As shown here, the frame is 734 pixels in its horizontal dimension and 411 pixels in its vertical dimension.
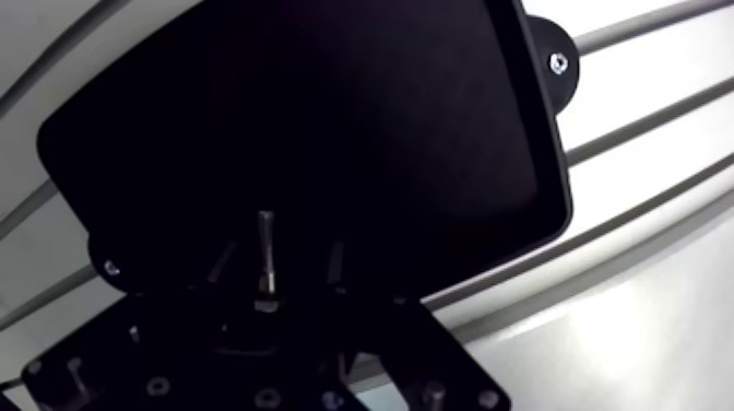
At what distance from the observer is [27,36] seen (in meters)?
0.129

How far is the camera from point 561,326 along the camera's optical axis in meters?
0.221

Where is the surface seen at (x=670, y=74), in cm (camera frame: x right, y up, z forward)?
(15.2, 7.0, 15.7)

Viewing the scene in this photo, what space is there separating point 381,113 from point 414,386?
10.0 cm

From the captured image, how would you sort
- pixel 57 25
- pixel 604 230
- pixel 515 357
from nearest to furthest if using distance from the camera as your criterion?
1. pixel 57 25
2. pixel 604 230
3. pixel 515 357

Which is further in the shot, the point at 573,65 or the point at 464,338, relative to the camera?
the point at 464,338

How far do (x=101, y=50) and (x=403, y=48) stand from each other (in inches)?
4.88

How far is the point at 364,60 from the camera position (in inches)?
5.77

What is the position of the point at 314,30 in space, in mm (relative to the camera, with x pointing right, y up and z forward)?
(-17, 67, 139)

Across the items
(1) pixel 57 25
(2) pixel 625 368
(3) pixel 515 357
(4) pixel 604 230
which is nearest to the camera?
(1) pixel 57 25

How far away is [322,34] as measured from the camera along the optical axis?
0.140m

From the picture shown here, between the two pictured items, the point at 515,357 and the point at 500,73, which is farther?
the point at 515,357

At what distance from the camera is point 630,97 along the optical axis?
6.43 inches

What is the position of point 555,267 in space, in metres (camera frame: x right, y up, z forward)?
(0.105, -0.027, 0.210)

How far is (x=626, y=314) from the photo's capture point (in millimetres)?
222

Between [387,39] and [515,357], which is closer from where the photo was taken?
[387,39]

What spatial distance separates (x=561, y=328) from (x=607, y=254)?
51mm

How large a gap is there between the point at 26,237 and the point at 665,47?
348mm

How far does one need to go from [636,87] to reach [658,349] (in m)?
0.202

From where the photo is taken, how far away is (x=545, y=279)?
0.213 m

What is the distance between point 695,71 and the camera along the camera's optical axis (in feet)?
0.512

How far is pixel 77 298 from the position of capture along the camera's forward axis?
19.9 centimetres

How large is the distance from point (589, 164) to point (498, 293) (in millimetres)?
84
